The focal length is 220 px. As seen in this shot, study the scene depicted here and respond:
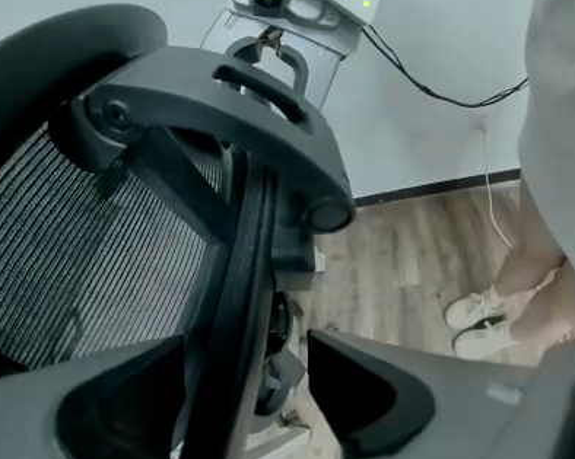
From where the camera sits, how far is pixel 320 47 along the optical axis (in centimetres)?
14.4

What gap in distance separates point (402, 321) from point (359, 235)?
0.470 m

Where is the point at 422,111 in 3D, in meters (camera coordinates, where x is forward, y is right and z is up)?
(0.786, 0.552, 0.460)

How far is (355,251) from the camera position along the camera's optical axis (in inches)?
44.55

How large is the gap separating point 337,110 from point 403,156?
37.8 centimetres

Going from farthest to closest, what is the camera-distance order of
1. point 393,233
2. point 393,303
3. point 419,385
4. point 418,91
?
1. point 393,233
2. point 393,303
3. point 418,91
4. point 419,385

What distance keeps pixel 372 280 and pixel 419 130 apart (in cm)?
68.3

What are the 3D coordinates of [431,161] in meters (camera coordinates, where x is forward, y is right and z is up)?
(0.958, 0.677, 0.313)

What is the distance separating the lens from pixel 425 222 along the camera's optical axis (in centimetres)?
105.2

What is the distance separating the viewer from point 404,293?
36.37 inches

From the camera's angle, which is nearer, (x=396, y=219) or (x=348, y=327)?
(x=348, y=327)

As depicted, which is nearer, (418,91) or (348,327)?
(418,91)

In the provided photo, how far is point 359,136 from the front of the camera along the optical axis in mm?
946

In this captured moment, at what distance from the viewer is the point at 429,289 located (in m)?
0.888

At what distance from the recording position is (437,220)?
102.9cm

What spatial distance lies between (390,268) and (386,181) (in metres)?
0.437

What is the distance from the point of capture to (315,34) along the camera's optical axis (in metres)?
0.137

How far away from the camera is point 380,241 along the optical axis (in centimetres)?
110.4

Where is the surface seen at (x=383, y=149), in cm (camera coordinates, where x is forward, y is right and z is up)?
(97.5, 44.4, 36.1)

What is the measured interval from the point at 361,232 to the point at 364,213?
12.1 cm

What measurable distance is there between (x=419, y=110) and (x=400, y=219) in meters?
0.532

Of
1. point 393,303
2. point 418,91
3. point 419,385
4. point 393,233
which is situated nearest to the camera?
point 419,385
